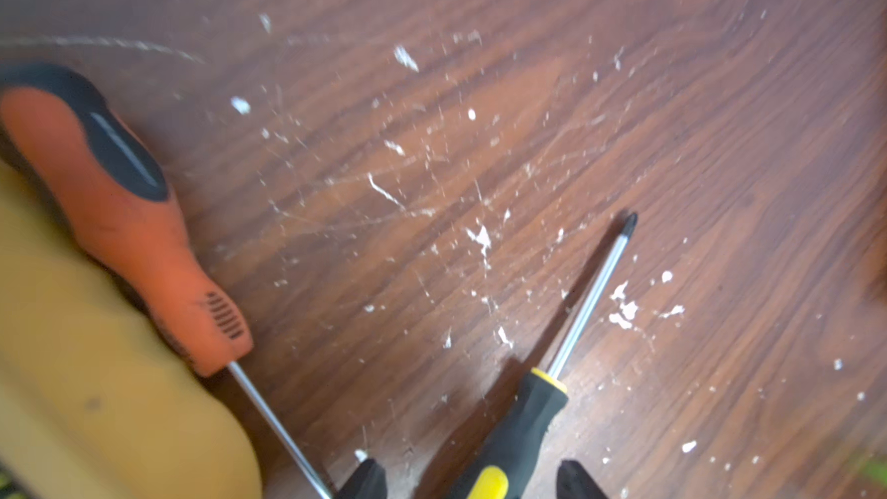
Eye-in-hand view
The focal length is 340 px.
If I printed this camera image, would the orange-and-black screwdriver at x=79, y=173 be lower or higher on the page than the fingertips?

higher

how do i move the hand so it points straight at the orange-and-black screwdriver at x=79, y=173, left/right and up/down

left: 92 mm, then up: 72 mm

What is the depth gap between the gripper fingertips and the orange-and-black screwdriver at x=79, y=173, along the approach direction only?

19 mm

